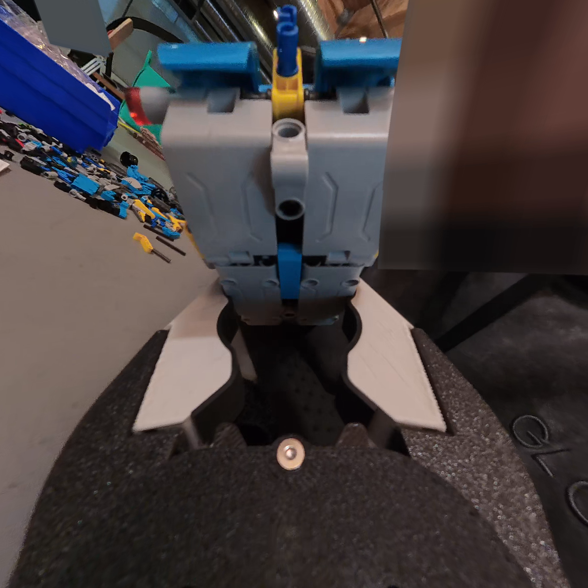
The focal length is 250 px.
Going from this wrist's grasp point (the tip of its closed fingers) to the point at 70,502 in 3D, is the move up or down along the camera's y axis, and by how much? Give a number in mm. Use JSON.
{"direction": "down", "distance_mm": 55}

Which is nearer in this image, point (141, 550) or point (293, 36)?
point (141, 550)

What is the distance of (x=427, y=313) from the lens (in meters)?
0.278

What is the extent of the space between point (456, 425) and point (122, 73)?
6742 millimetres

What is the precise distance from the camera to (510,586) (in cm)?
3.7

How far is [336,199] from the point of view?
2.62 inches

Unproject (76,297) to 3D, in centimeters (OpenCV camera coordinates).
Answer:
(-16.8, 0.2, 19.1)

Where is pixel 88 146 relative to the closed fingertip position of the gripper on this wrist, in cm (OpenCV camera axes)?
(-35.3, -23.9, 27.2)

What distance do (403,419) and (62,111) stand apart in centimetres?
59.9

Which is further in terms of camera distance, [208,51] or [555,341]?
[555,341]

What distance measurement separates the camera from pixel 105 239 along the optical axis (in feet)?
0.919

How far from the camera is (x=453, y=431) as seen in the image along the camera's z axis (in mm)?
60

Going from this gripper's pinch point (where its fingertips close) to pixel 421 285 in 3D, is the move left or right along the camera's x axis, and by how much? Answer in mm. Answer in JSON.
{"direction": "right", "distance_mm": 152}

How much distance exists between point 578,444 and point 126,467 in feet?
0.886

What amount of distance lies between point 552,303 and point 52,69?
66.9 centimetres

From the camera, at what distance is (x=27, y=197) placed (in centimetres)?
24.6

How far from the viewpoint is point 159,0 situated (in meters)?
4.730

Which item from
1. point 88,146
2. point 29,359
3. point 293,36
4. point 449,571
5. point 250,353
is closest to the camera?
point 449,571

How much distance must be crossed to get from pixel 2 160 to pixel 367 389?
40.6cm

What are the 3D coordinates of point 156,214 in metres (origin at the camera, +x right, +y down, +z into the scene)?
(-0.241, -0.138, 0.431)

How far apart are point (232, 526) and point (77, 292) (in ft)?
0.743

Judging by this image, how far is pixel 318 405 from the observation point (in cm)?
27.3

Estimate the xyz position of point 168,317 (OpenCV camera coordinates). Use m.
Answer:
(-0.127, 0.024, 0.248)

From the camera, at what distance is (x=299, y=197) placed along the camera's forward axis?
0.063 m

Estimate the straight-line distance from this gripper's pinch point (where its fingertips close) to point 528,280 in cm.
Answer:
21.5

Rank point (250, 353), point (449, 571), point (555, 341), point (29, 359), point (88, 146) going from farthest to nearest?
point (88, 146), point (250, 353), point (555, 341), point (29, 359), point (449, 571)

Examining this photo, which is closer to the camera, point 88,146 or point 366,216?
point 366,216
